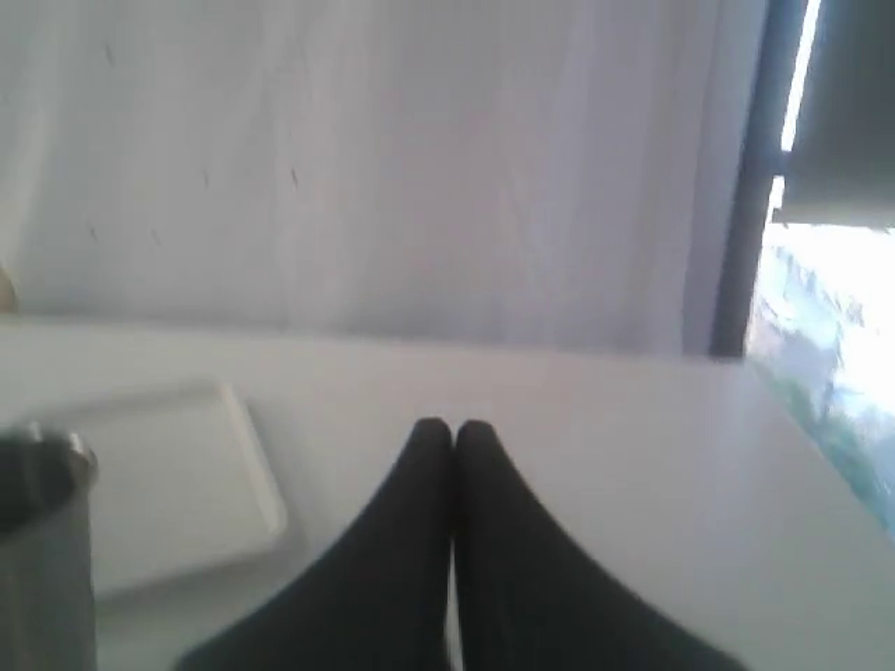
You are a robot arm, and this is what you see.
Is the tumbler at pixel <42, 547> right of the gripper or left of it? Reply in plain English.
Left, I think.

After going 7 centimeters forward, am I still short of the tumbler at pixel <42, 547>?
yes

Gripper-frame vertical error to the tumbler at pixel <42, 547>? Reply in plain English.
Jog 11.6 centimeters down.

